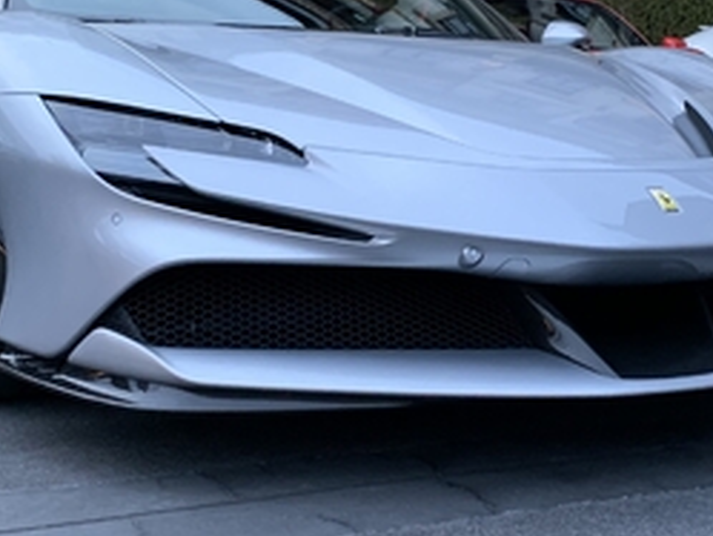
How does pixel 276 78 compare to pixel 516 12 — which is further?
pixel 516 12

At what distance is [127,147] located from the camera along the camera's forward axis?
2577 millimetres

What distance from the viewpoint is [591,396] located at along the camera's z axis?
2.42 metres

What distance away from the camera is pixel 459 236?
2.42 meters

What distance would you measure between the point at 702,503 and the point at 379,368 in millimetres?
667

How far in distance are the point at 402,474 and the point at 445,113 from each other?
0.72m

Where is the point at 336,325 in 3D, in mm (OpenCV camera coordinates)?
(-35, 103, 2533)

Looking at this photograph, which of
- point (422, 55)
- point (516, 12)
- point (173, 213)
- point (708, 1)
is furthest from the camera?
point (708, 1)

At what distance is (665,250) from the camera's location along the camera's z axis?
2480mm

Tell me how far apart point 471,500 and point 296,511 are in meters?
0.33

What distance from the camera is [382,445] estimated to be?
2933 mm

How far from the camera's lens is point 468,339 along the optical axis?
8.35 feet

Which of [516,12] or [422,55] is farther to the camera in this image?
[516,12]

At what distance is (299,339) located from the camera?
2.53 metres

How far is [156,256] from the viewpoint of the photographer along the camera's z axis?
2.45 meters

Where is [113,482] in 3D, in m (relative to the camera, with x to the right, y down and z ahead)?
(-0.46, 0.41, 2.74)

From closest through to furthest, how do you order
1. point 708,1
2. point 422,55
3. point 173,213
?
point 173,213 → point 422,55 → point 708,1

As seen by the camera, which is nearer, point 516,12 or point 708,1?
point 516,12

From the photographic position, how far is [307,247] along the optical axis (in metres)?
2.43

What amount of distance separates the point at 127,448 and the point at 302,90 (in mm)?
828

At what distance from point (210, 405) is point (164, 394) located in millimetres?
93

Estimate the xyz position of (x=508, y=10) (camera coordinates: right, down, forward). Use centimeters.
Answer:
(98, -166, 869)

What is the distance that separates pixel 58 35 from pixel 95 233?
646 millimetres
